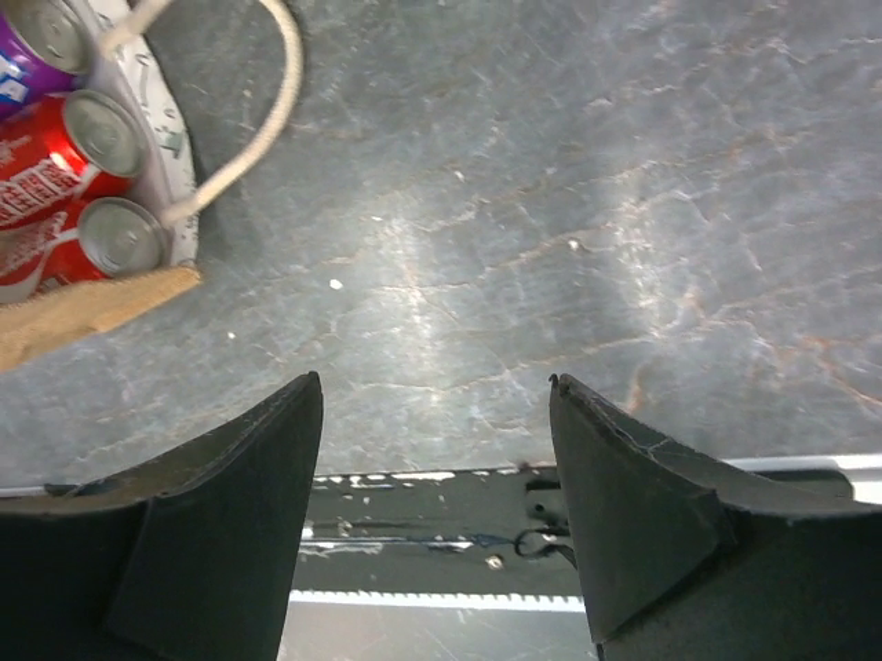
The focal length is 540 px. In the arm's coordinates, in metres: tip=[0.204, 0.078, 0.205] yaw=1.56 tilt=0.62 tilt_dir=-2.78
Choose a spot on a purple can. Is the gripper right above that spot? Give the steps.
Purple can: at (44, 40)
Going straight down, the gripper lands at: (516, 261)
Offset right in the picture ≈ -0.273 m
Offset up in the picture ≈ 0.127 m
Picture right, in the arm's axes = (cos(yaw), sin(yaw)) = (cos(1.56), sin(1.56)) = (0.011, 1.000)
Picture up, in the arm's axes = (-sin(yaw), cos(yaw)) = (-1.000, 0.011)
Move = offset right * picture right + offset up * picture up = -0.273 * (0.011, 1.000) + 0.127 * (-1.000, 0.011) = (-0.130, -0.272) m
Goal = tip + move = (0.204, 0.078) + (-0.130, -0.272) = (0.074, -0.194) m
Length of the move = sqrt((-0.130)^2 + (-0.272)^2) = 0.301 m
Lined up (within 0.02 m)? 0.301 >= 0.02, so no
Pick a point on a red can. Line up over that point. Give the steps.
Red can: at (75, 145)
Going straight down, the gripper lands at: (516, 261)
Offset right in the picture ≈ -0.249 m
Offset up in the picture ≈ 0.069 m
Picture right, in the arm's axes = (cos(yaw), sin(yaw)) = (cos(1.56), sin(1.56)) = (0.011, 1.000)
Picture up, in the arm's axes = (-sin(yaw), cos(yaw)) = (-1.000, 0.011)
Move = offset right * picture right + offset up * picture up = -0.249 * (0.011, 1.000) + 0.069 * (-1.000, 0.011) = (-0.072, -0.248) m
Goal = tip + move = (0.204, 0.078) + (-0.072, -0.248) = (0.132, -0.170) m
Length of the move = sqrt((-0.072)^2 + (-0.248)^2) = 0.258 m
Lined up already (within 0.02 m)? 0.258 >= 0.02, so no
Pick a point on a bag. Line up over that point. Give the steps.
Bag: at (42, 324)
Going straight down, the gripper lands at: (516, 261)
Offset right in the picture ≈ -0.244 m
Offset up in the picture ≈ -0.024 m
Picture right, in the arm's axes = (cos(yaw), sin(yaw)) = (cos(1.56), sin(1.56)) = (0.011, 1.000)
Picture up, in the arm's axes = (-sin(yaw), cos(yaw)) = (-1.000, 0.011)
Move = offset right * picture right + offset up * picture up = -0.244 * (0.011, 1.000) + (-0.024) * (-1.000, 0.011) = (0.021, -0.244) m
Goal = tip + move = (0.204, 0.078) + (0.021, -0.244) = (0.225, -0.166) m
Length of the move = sqrt(0.021^2 + (-0.244)^2) = 0.245 m
Lined up already (within 0.02 m)? 0.245 >= 0.02, so no
